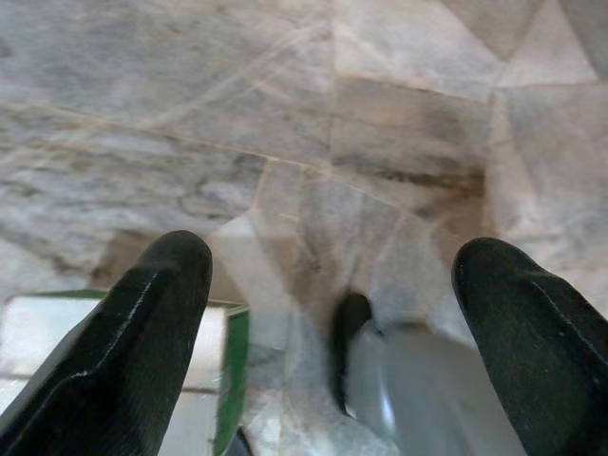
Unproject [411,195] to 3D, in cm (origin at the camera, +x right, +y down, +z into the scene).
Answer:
(17.8, -5.7, 66.7)

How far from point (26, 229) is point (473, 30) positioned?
86.3 centimetres

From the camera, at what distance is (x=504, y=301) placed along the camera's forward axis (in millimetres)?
80

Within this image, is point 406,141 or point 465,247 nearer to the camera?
point 465,247

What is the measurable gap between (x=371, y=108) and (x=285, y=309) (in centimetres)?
37.7

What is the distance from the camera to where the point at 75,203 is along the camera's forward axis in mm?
672

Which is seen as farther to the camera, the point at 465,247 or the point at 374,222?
the point at 374,222

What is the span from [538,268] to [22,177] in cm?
81.5

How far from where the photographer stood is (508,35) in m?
0.68

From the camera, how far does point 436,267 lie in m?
0.67

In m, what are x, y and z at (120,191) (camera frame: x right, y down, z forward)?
(-0.329, -0.064, 0.671)

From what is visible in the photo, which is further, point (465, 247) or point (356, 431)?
point (356, 431)

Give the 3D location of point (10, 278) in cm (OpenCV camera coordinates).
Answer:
(-52.1, 8.8, 67.2)

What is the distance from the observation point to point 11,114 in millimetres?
677

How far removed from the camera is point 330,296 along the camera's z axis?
0.66m

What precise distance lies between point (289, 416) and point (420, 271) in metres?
0.34

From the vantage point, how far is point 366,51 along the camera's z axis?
674 millimetres

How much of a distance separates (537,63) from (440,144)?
0.23m

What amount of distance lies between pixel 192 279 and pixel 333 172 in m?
0.59

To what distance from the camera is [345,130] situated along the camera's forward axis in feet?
2.20

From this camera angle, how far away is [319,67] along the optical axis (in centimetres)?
67.3
